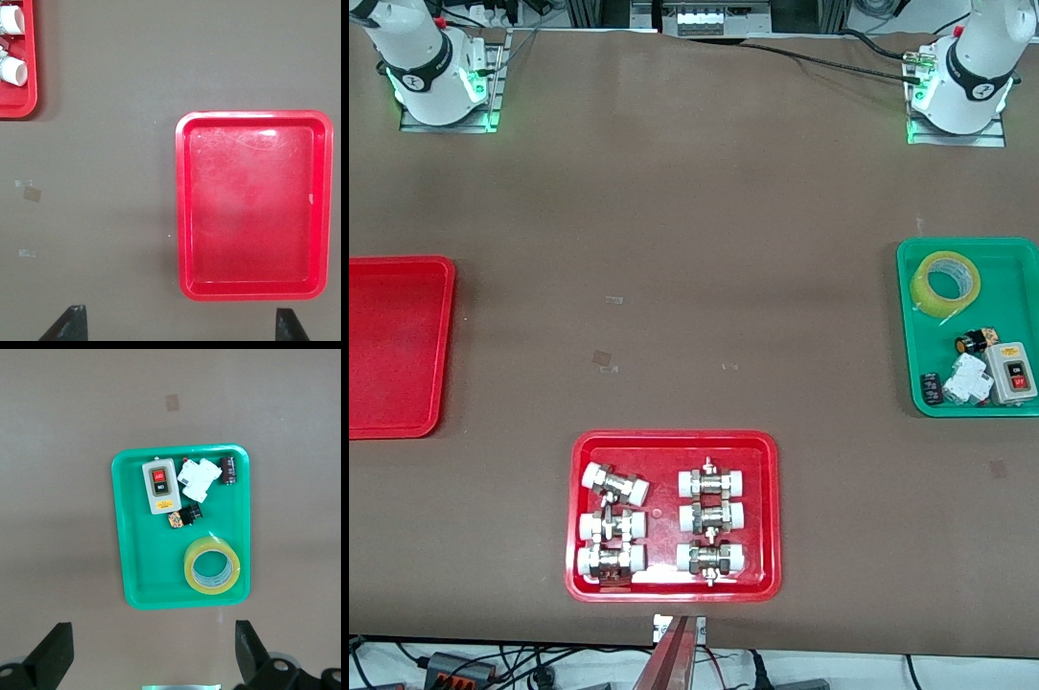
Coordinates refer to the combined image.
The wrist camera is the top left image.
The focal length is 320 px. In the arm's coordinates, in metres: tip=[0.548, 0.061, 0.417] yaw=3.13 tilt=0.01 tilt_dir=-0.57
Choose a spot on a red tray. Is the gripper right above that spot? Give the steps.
Red tray: at (254, 205)
Where the gripper would land: (200, 205)
Error right in the picture: about 0.096 m
Error up in the picture: about -0.002 m
Picture right, in the arm's axes = (cos(yaw), sin(yaw)) = (cos(3.13), sin(3.13)) = (-1.000, 0.012)
Picture up, in the arm's axes = (-sin(yaw), cos(yaw)) = (-0.012, -1.000)
Move = error right * picture right + error up * picture up = 0.096 * (-1.000, 0.012) + (-0.002) * (-0.012, -1.000) = (-0.096, 0.003) m
New position = tip + move = (0.548, 0.061) + (-0.096, 0.003) = (0.452, 0.064) m
Length of the move = sqrt((-0.096)^2 + 0.003^2) = 0.096 m
Lined up (within 0.02 m)? 0.096 >= 0.02, so no
